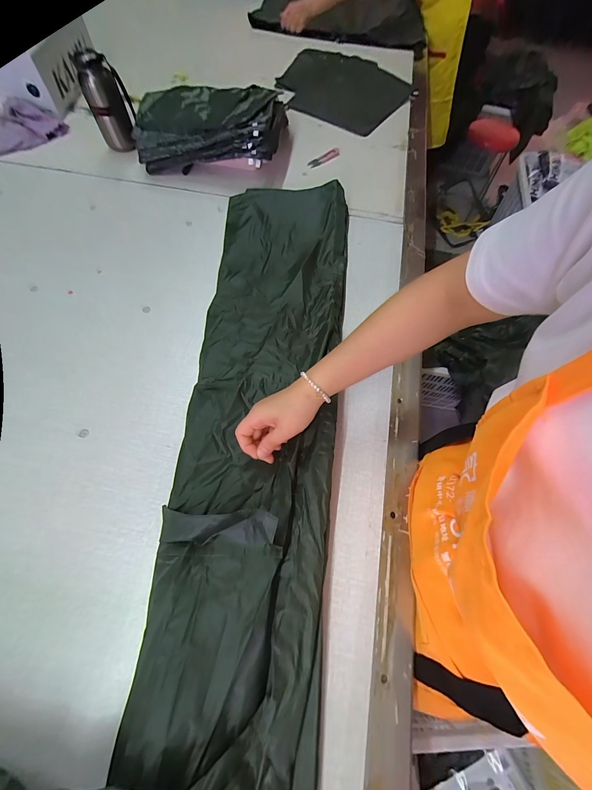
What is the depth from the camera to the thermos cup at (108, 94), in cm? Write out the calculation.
Opposite edges: (83, 49), (132, 150)
True span across the view ≈ 26.1 cm
Span in pixels = √((132 − 83)² + (150 − 49)²) = 112 px
Focal length ≈ 300 px
Distance = focal length × true span ÷ span in pixels = 300 × 26.1 ÷ 112 = 69.9 cm
